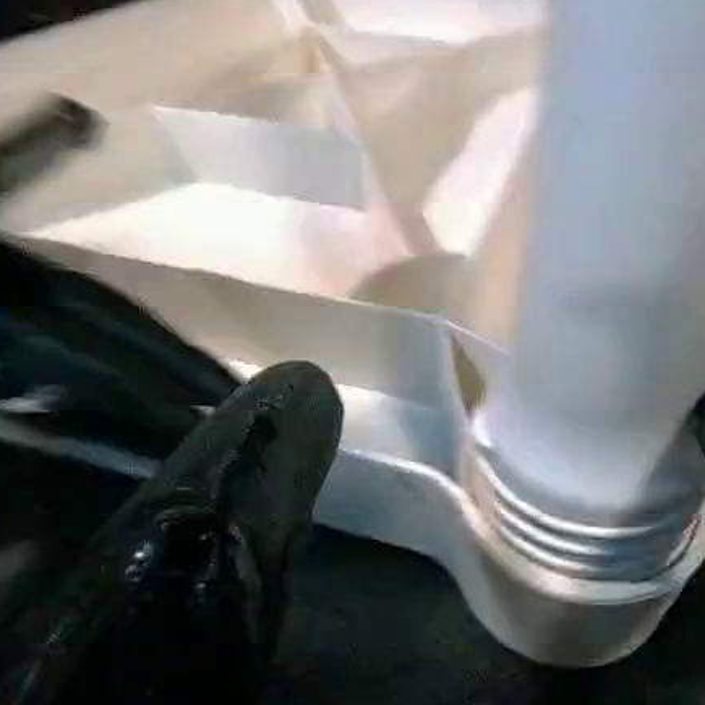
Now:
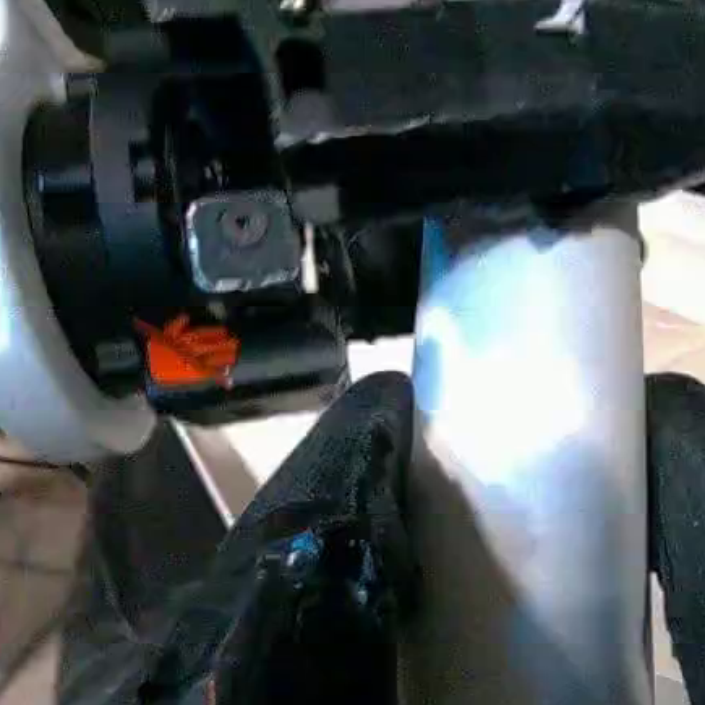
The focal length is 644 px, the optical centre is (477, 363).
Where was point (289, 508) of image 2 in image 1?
on the gripper
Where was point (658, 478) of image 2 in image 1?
on the gripper
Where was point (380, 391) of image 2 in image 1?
on the gripper
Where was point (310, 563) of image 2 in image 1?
on the gripper
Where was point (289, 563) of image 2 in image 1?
on the gripper
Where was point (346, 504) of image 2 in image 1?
on the gripper
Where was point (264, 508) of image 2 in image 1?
on the gripper
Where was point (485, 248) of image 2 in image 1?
out of view
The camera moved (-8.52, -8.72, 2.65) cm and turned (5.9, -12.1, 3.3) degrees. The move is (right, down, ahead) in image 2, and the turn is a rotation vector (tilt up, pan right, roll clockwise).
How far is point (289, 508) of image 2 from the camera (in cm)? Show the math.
Same point in image 1: it moves with the camera, so can't triangulate
Estimated depth ≈ 7.4 cm
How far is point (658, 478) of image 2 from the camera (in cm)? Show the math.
Same point in image 1: it moves with the camera, so can't triangulate
Estimated depth ≈ 9.5 cm
